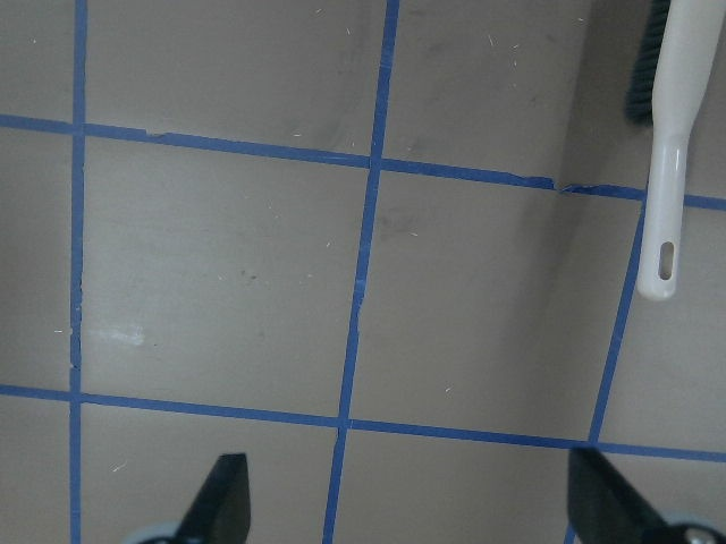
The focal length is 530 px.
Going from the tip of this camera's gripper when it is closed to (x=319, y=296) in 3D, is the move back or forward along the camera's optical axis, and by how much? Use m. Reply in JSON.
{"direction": "forward", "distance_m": 0.307}

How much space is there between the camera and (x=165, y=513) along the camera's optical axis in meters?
0.515

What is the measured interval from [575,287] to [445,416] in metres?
0.169

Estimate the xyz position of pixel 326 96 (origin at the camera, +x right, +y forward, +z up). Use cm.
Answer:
(-3.1, 43.0, 14.5)

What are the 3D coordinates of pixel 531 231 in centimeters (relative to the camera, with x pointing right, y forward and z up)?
(14.5, 45.8, 3.7)

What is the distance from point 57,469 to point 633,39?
0.640 metres

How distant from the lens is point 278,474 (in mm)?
507

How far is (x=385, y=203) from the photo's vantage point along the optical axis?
45.0 cm

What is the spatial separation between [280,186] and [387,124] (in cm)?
10.3

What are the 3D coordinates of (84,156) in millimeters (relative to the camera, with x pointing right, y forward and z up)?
(-232, 436, 97)

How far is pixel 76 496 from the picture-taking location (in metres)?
0.509

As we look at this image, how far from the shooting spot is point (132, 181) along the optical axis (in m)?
0.442

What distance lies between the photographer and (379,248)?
45.9 centimetres

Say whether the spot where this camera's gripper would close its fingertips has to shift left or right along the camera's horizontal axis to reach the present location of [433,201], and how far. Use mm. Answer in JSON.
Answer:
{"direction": "right", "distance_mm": 47}

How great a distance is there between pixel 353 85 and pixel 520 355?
0.280 metres

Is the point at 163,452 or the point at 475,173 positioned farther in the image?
the point at 163,452

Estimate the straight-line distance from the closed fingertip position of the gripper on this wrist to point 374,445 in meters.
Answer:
0.358

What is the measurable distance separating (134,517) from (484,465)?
0.347 m

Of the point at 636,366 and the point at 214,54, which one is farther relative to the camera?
the point at 636,366

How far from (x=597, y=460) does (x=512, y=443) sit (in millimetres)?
396

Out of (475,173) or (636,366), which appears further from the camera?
(636,366)

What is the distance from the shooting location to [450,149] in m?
0.441

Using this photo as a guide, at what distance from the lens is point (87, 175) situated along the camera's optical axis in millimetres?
439

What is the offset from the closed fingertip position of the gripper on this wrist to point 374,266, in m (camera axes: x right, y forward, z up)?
(-0.003, 0.302, 0.064)

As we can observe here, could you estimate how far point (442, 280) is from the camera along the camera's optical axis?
466 millimetres
